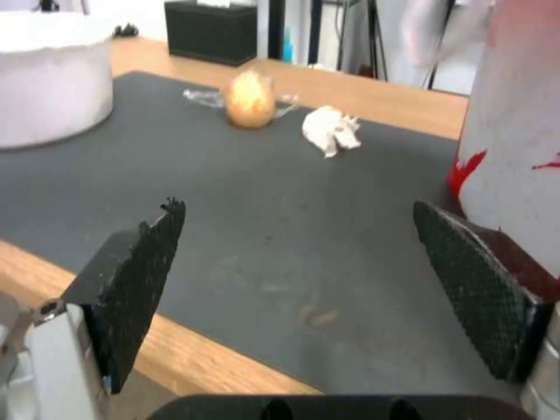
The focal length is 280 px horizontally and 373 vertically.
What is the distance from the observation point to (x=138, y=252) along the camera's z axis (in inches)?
3.52

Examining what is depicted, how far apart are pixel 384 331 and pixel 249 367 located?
0.10 meters

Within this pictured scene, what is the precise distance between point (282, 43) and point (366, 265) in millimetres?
809

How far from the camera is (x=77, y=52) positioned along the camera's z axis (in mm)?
354

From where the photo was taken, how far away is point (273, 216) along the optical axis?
0.30 m

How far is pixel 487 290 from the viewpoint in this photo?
84mm

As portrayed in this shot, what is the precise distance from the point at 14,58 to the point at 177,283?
279 millimetres

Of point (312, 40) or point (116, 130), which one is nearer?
point (116, 130)

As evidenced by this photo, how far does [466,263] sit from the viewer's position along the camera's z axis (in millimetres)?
93

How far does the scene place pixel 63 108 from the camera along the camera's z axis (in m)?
0.37

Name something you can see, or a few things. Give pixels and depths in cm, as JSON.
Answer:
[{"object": "mat", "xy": [262, 221], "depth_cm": 29.1}, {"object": "white bowl", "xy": [52, 76], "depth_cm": 34.2}, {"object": "crumpled white tissue", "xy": [332, 129], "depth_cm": 41.1}]

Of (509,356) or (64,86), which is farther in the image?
(64,86)

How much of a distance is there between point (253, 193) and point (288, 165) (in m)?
0.07

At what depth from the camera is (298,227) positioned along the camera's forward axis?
28.8cm

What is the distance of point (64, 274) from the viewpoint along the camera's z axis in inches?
9.20

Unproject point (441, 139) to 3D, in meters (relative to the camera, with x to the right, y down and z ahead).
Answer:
(0.261, -0.085, 0.459)

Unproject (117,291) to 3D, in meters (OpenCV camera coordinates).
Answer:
(-0.045, 0.017, 0.078)

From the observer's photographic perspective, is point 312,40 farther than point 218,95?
Yes
